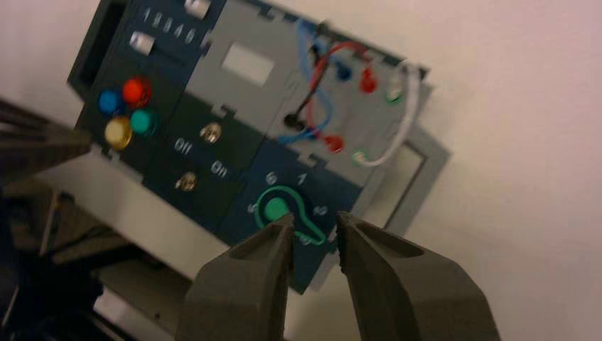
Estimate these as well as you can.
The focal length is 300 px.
Q: Estimate depth: the point at (561, 80). I need it in centimetres.
A: 29
Q: Does the point at (260, 303) or the red plug at (332, 143) sit farther from the camera?
A: red plug at (332, 143)
Q: Find out if the point at (483, 69) is farther than 70 cm from the camera
A: no
Q: I need to know: is the point at (116, 146) over 20 cm from the camera?
A: yes
Q: i need the depth for the point at (500, 60)
I need it in centimetres.
A: 30
Q: Depth estimate for the point at (477, 212), please. I need it in centimetres.
A: 31
